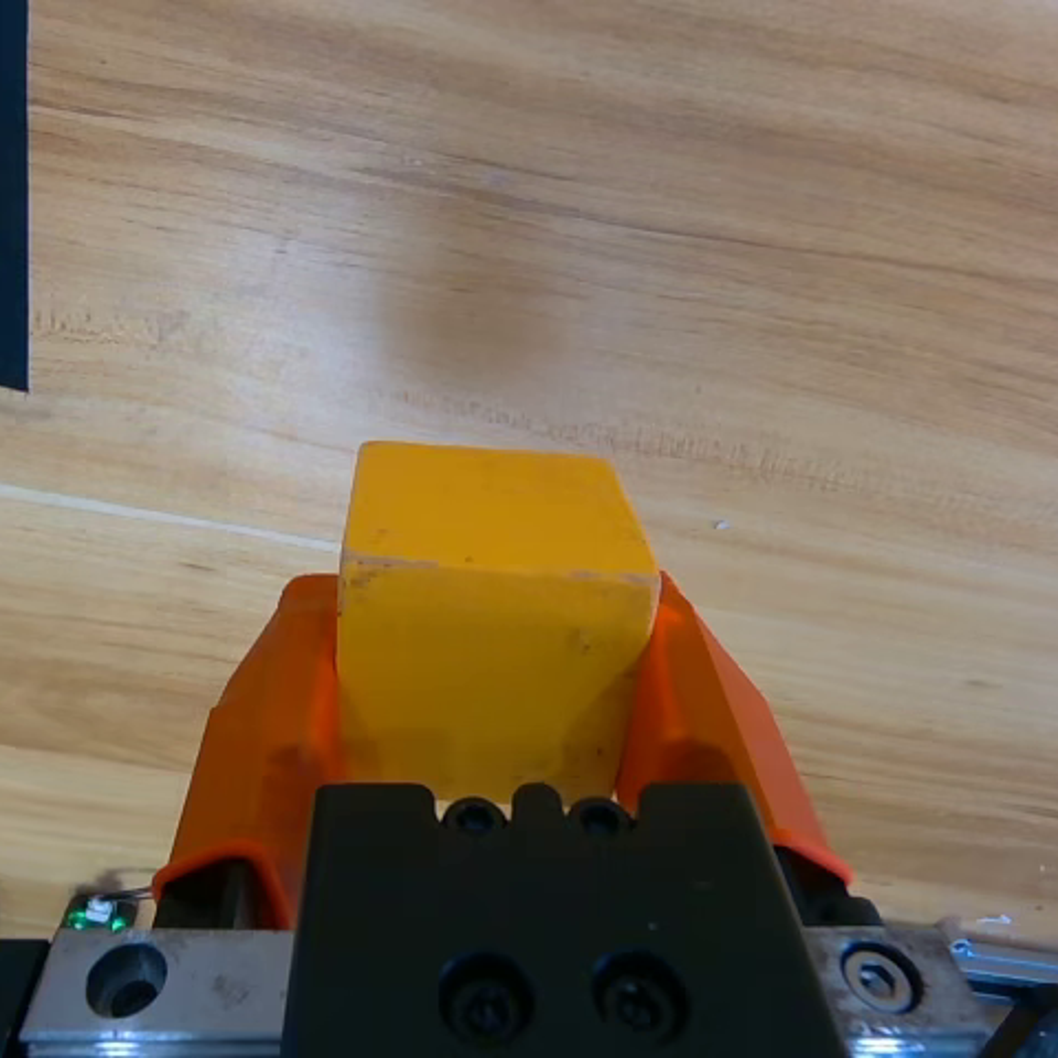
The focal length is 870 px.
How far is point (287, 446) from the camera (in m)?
0.23
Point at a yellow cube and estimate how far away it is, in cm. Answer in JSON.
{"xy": [499, 574], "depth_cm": 11.2}
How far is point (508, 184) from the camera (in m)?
0.20
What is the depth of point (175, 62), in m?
0.19
